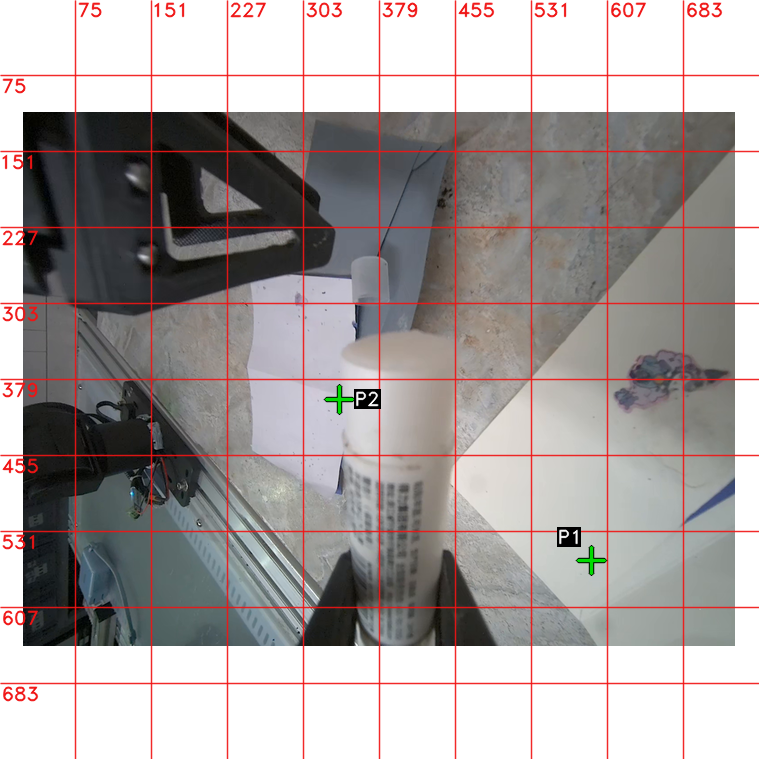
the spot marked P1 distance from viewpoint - 16 centimetres.
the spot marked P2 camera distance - 25 centimetres.
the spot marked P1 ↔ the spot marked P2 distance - 20 centimetres.
